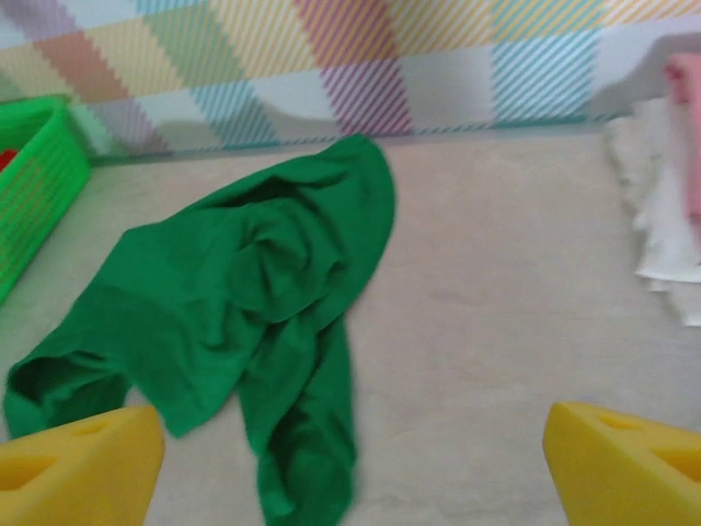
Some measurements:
forward reach from fingertips to the green cloth at pixel 215,300 ... 0.230m
the green cloth at pixel 215,300 offset left or right of the gripper ... Left by 0.108m
